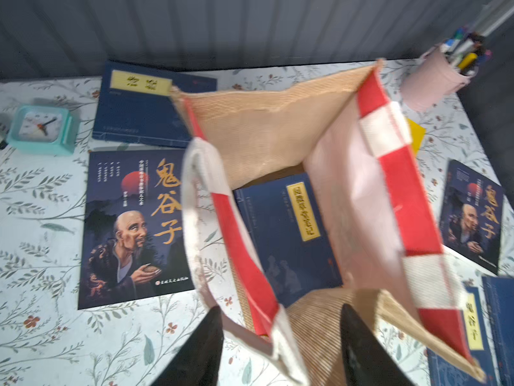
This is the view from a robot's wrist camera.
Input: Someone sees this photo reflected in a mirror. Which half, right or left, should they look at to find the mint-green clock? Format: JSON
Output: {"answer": "right"}
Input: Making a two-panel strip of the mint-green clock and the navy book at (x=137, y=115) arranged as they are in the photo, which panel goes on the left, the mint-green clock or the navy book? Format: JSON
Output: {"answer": "the mint-green clock"}
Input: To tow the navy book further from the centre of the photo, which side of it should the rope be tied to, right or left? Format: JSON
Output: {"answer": "left"}
